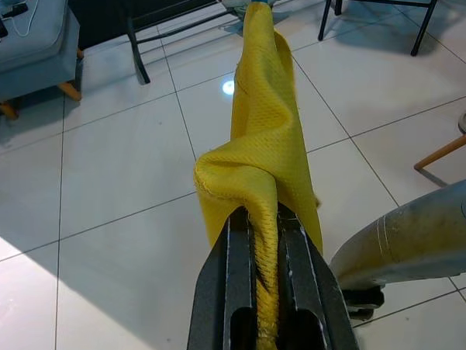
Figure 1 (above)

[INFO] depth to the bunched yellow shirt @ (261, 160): 10 centimeters.
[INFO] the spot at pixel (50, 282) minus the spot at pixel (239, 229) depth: 93 centimeters.
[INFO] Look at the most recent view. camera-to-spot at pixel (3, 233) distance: 113 centimeters.
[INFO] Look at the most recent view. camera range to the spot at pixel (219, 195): 11 centimeters.
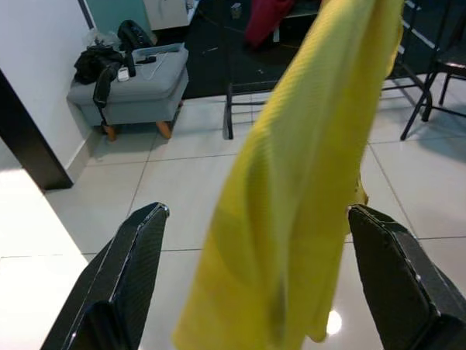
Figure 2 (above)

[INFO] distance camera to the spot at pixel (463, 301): 7 centimeters.
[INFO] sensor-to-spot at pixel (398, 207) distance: 115 centimeters.
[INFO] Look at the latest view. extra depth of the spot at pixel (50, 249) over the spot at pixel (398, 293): 109 centimeters.
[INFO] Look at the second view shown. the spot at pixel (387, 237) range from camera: 8 centimeters.
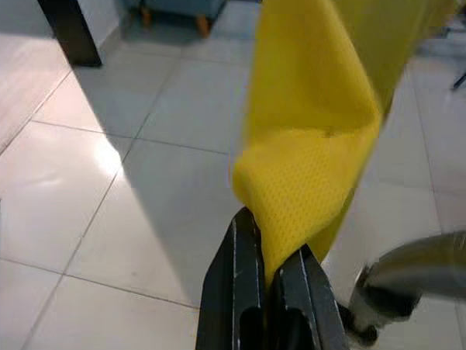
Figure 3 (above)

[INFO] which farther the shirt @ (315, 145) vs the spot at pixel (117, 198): The spot at pixel (117, 198).
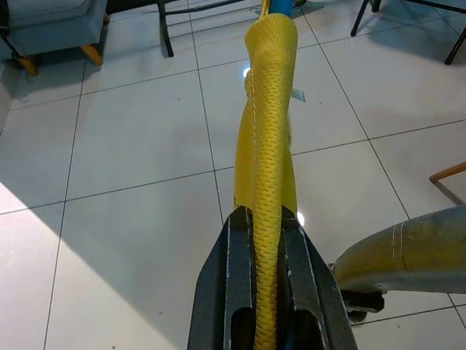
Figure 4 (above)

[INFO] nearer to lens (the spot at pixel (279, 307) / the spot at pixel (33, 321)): The spot at pixel (279, 307).
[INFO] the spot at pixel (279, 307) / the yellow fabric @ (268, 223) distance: 2 centimeters.
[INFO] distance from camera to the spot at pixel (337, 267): 51 centimeters.
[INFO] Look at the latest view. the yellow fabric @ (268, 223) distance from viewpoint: 8 centimeters.
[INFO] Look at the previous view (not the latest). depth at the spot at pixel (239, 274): 7 centimeters.
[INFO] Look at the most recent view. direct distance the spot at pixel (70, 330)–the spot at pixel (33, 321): 12 centimeters.
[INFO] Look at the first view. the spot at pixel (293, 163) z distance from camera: 11 centimeters.
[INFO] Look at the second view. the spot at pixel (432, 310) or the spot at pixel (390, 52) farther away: The spot at pixel (390, 52).
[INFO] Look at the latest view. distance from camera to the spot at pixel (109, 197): 110 centimeters.
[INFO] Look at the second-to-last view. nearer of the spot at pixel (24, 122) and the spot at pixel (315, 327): The spot at pixel (315, 327).
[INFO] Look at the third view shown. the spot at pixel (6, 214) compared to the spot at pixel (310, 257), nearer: The spot at pixel (310, 257).
